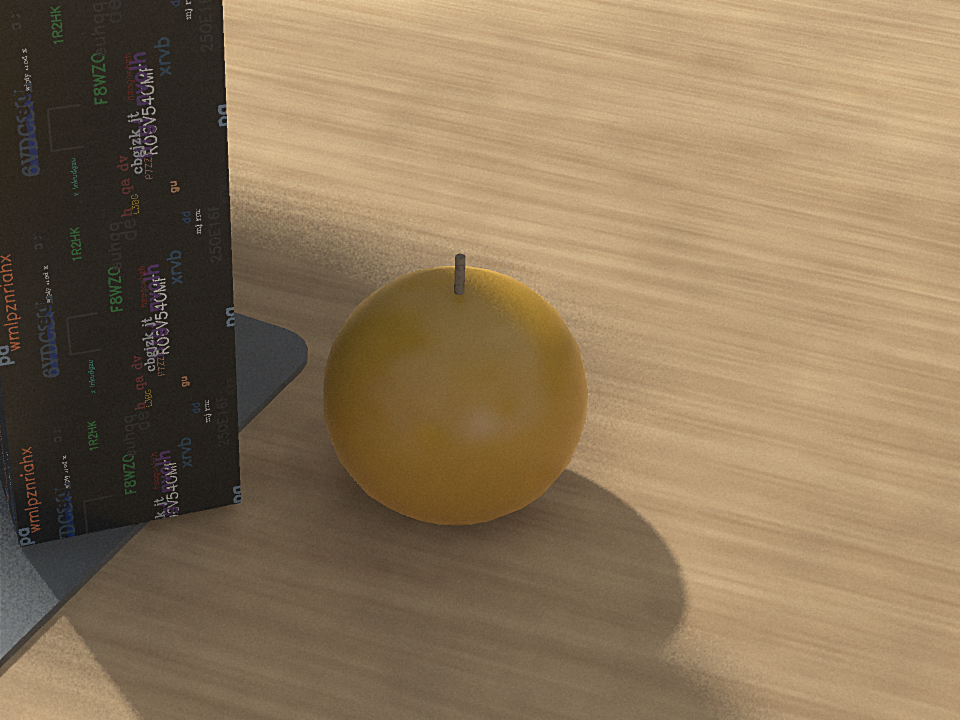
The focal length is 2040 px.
far object the surface at column 446, row 338 vs the surface at column 390, row 73:
the surface at column 390, row 73
the surface at column 77, row 175 range from camera:
45 cm
lens-to-surface at column 83, row 545 distance:
50 cm
the surface at column 183, row 69 compared to the surface at column 757, row 202, nearer:
the surface at column 183, row 69
the surface at column 361, row 398 depth (from camera):
48 cm
